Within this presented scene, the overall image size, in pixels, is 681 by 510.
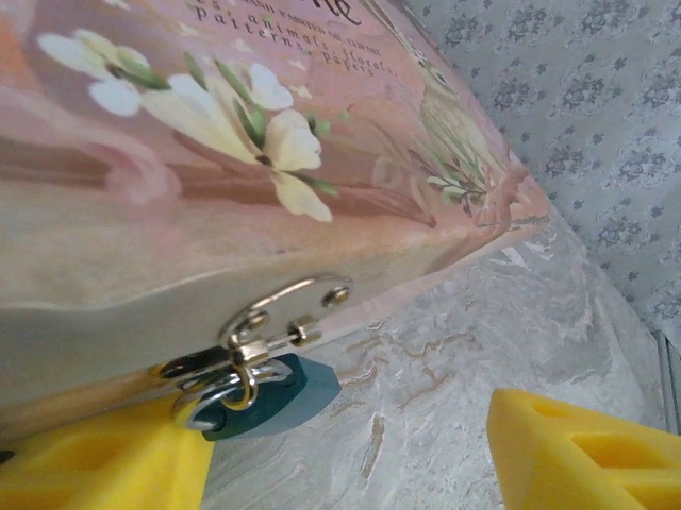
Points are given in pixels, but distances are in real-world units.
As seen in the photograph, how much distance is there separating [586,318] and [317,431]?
328 millimetres

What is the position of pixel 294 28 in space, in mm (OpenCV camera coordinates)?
(-11, -51, 92)

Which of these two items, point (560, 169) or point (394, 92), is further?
point (560, 169)

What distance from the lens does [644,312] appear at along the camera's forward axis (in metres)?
0.546

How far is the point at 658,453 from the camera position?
0.063m

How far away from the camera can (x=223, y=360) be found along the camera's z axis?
0.067m

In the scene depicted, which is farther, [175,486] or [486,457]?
[486,457]

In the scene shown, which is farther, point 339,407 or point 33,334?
point 339,407

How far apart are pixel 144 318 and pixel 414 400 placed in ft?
0.493

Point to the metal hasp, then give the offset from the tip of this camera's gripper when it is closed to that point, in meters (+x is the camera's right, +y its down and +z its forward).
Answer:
(279, 308), offset (-0.011, -0.027, -0.030)

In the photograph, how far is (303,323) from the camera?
2.86 inches

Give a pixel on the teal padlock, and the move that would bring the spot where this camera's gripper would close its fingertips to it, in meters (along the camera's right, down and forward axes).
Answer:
(282,395), offset (-0.014, -0.008, -0.012)

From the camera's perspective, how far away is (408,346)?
0.630 feet

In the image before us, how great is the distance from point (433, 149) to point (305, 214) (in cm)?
5.4

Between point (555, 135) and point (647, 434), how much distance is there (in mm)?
569

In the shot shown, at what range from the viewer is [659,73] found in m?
0.478

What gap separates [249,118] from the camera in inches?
2.60

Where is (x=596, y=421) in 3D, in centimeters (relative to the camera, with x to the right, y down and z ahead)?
(4.4, 2.9, 7.3)

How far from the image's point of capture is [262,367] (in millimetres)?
72
